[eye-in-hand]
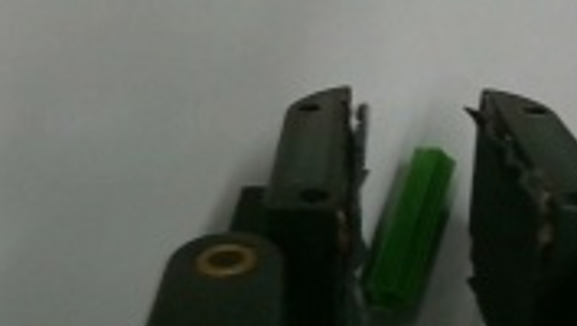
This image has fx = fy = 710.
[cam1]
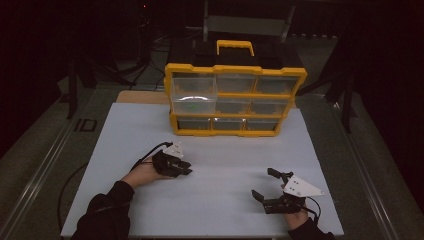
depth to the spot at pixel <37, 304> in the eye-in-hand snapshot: 10.4 cm.
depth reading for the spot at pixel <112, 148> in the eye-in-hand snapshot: 11.3 cm.
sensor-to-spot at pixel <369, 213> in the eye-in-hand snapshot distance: 10.9 cm.
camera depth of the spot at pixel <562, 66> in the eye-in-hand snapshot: 11.9 cm.
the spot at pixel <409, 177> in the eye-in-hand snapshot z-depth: 10.6 cm.
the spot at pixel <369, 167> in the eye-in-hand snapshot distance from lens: 11.2 cm.
